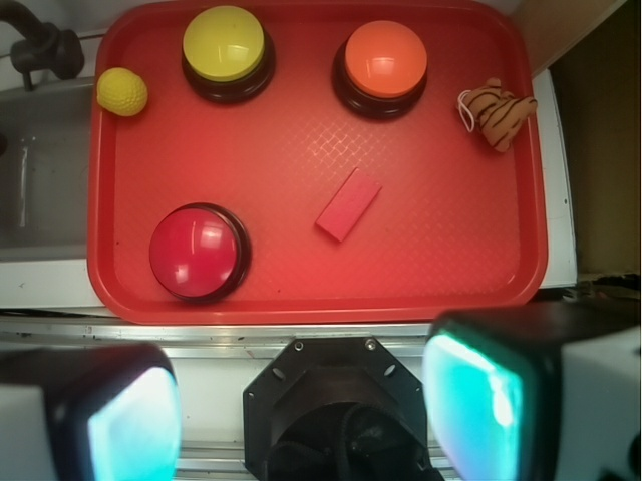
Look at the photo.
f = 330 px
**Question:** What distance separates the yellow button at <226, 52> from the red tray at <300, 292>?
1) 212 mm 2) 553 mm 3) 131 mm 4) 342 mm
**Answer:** 1) 212 mm

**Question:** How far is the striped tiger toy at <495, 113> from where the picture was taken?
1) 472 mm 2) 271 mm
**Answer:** 2) 271 mm

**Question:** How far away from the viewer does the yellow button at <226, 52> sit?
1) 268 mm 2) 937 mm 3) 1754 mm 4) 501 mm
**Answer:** 1) 268 mm

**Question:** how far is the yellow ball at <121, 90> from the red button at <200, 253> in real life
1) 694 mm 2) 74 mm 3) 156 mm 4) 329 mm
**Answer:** 3) 156 mm

